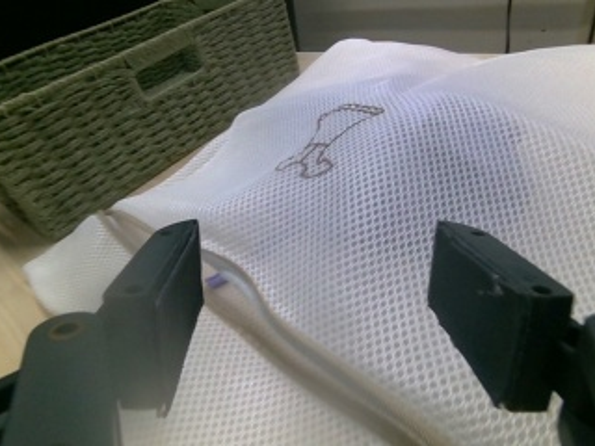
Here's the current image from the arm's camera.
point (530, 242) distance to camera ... 189 mm
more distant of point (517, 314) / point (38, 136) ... point (38, 136)
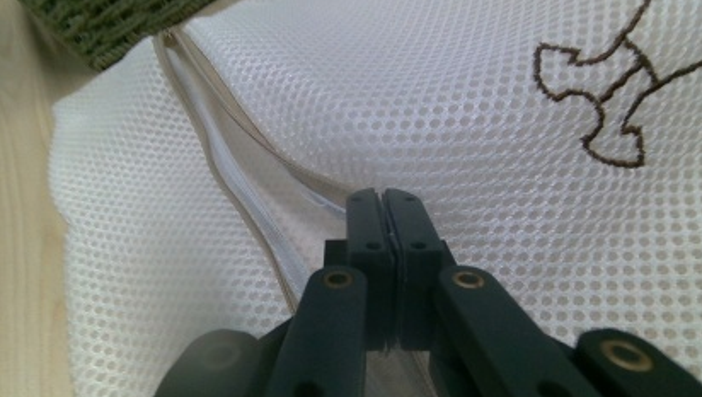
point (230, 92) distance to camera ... 146 mm
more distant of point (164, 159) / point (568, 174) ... point (164, 159)
